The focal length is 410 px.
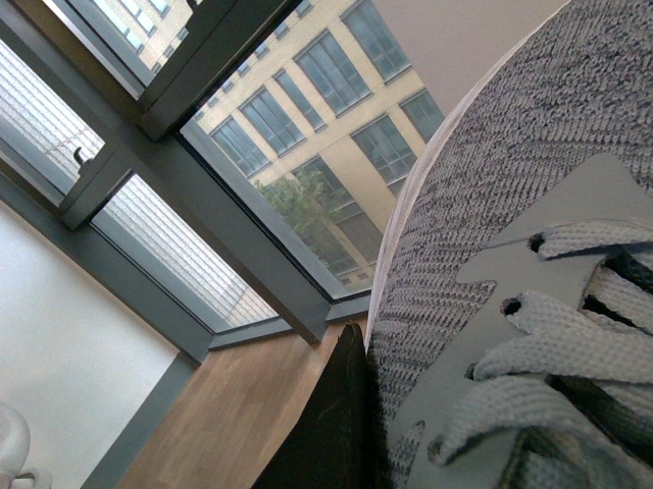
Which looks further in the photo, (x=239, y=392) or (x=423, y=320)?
(x=239, y=392)

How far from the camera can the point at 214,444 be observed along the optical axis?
3.983 ft

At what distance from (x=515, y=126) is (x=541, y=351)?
0.054 meters

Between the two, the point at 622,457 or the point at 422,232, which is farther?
the point at 422,232

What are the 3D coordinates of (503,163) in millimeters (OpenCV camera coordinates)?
(39, -19, 90)

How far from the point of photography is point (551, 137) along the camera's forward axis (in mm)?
87

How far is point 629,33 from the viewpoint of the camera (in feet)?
0.289

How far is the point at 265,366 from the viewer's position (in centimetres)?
139.8

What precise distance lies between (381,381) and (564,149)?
6.1cm

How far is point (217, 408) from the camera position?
1.380 m

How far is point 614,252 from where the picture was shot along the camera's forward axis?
0.068 m

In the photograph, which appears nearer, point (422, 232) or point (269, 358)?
point (422, 232)

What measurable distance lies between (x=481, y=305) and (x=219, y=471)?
4.010ft

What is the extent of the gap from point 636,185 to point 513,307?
31 mm

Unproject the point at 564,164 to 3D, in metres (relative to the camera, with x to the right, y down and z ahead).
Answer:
(0.049, -0.017, 0.082)

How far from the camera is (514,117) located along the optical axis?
0.095 m

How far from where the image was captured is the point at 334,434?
2.54 inches
